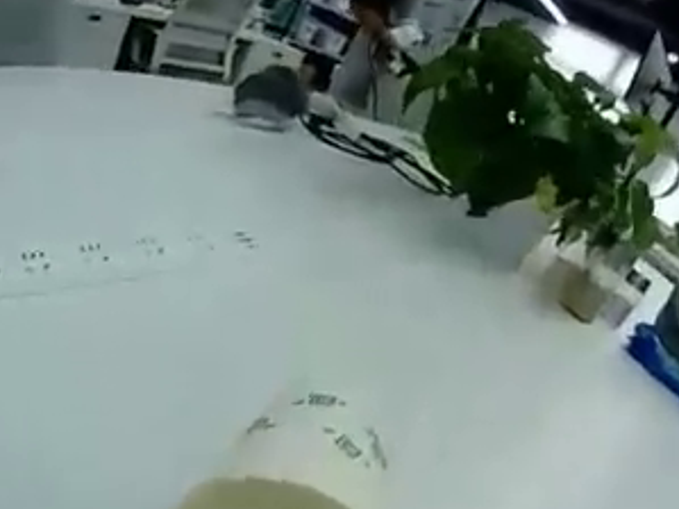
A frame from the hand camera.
Input: Which one's further back, the point at column 221, row 362 or the point at column 525, row 428? Format: JSON
Output: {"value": "point at column 525, row 428"}
Input: The point at column 530, row 55 is it farther from camera than the point at column 548, row 351? Format: JSON
Output: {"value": true}
Input: From where this photo was taken, how far away is the point at column 369, row 341 in cm? Format: JSON
Output: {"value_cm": 32.7}
